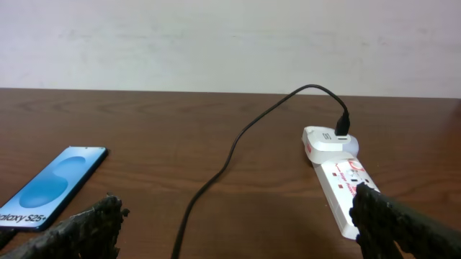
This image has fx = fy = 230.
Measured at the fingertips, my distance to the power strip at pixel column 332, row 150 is 270 mm.
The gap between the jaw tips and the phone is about 311 mm.
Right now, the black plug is 287 mm from the gripper tips.
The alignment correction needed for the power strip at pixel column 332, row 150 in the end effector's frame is 143 mm right and 90 mm down.
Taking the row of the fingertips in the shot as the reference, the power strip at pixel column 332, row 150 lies above it.
